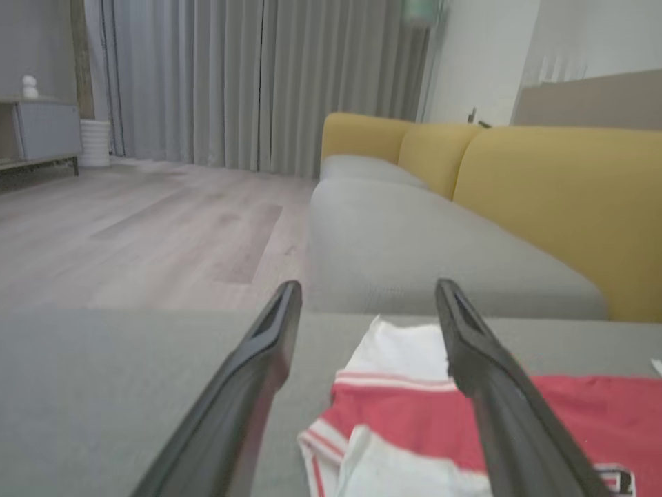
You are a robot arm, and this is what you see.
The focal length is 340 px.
(1) How far is the surface at (607,163) from where the picture was taken?
a. 38 centimetres b. 73 centimetres
Solution: b.
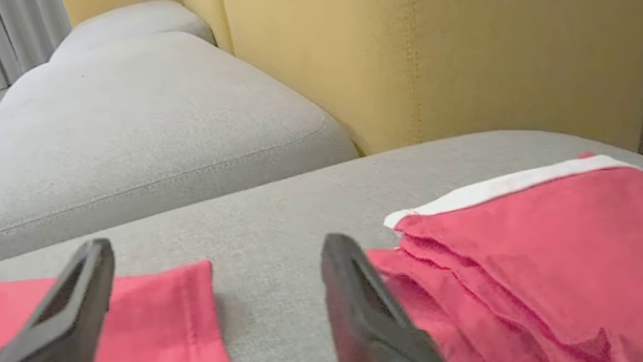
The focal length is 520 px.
(2) How far is the surface at (553,17) from where the picture was taken?
a. 89 centimetres b. 57 centimetres c. 137 centimetres d. 37 centimetres
Solution: b.
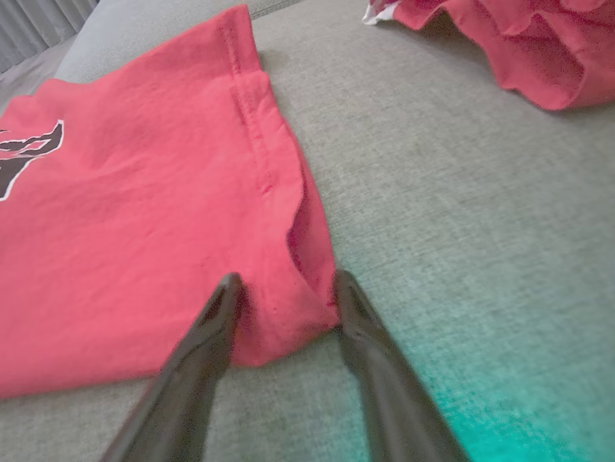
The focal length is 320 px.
(3) How far is the surface at (224,262) from where the picture was taken?
a. 11 centimetres b. 7 centimetres c. 16 centimetres d. 24 centimetres
Solution: a.
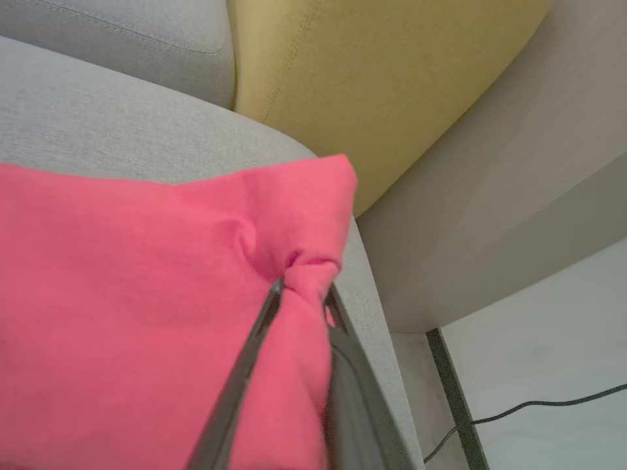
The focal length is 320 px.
(4) How far is the surface at (565,364) from where the picture was taken?
a. 27 centimetres b. 58 centimetres
Solution: b.
